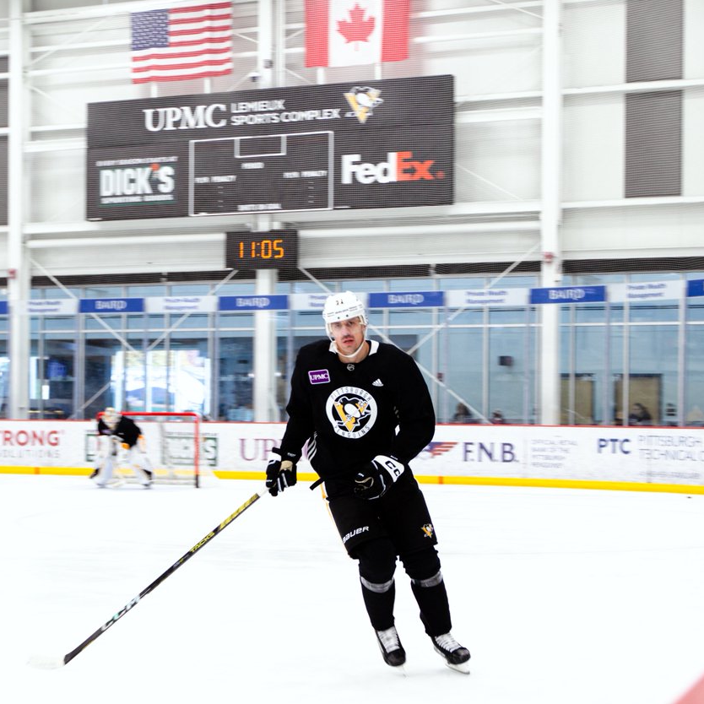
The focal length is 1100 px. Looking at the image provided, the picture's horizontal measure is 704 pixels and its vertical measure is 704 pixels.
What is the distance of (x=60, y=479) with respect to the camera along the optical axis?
53.2 ft

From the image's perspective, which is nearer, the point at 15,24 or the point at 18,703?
the point at 18,703

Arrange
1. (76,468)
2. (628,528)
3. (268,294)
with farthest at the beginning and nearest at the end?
(268,294) → (76,468) → (628,528)

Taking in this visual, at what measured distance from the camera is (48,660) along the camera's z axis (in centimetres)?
424

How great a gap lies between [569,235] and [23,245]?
33.7 feet

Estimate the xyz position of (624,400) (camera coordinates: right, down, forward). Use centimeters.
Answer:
(424, 76, 1729)

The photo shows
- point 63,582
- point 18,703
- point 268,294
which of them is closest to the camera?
point 18,703

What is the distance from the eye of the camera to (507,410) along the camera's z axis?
18789 mm

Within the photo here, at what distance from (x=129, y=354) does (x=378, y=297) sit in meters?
5.37

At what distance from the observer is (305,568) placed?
7.15m

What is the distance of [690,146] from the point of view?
18.5 metres

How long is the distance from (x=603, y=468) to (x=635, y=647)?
399 inches

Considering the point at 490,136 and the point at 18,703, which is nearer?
the point at 18,703

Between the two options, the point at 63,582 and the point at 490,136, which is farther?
the point at 490,136

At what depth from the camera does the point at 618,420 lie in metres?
17.4

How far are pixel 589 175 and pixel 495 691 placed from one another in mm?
15951

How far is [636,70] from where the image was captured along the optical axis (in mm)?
18783

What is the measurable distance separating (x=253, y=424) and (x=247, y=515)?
226 inches

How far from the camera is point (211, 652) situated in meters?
4.61

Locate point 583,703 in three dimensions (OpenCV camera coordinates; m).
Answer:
(0.81, 1.23, 3.84)

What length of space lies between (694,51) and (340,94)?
589 cm

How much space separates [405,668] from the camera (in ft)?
14.3

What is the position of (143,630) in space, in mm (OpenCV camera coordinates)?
(-971, 1298, 5079)
